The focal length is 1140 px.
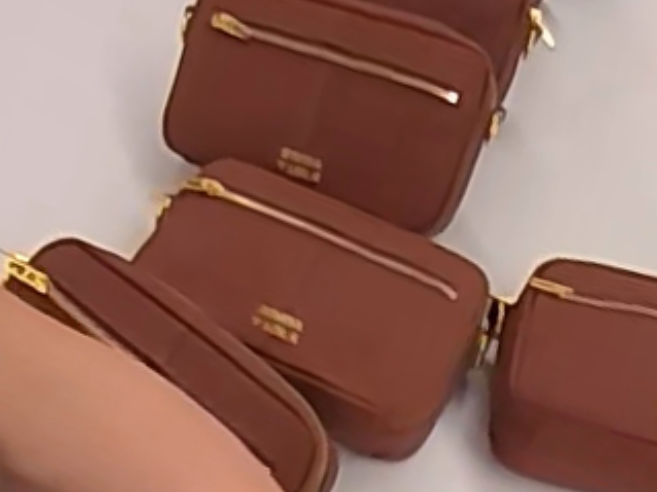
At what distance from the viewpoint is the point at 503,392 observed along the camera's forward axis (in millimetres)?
625

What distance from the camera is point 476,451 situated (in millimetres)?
648

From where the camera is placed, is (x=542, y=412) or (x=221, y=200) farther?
(x=221, y=200)

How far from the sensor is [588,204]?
769mm

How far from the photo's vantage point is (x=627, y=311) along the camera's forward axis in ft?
2.080

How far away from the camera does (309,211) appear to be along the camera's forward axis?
664 millimetres

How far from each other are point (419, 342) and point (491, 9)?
0.251 meters

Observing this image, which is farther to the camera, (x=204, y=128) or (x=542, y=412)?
(x=204, y=128)

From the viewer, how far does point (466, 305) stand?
63.7 centimetres

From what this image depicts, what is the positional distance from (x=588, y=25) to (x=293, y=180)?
286 millimetres

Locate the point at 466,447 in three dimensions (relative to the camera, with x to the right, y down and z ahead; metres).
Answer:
(0.079, 0.116, 0.646)

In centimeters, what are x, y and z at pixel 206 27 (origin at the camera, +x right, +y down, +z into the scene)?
(-7.3, -13.0, 71.0)

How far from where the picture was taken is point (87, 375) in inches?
15.20

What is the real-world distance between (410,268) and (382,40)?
0.470 ft

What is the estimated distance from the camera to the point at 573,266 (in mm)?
654

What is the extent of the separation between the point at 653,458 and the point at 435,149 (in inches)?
8.84

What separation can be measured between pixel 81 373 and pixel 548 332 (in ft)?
1.070

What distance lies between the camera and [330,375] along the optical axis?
23.58 inches

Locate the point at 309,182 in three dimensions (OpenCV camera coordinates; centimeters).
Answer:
(-1.1, -3.7, 69.4)

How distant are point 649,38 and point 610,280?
27.1cm
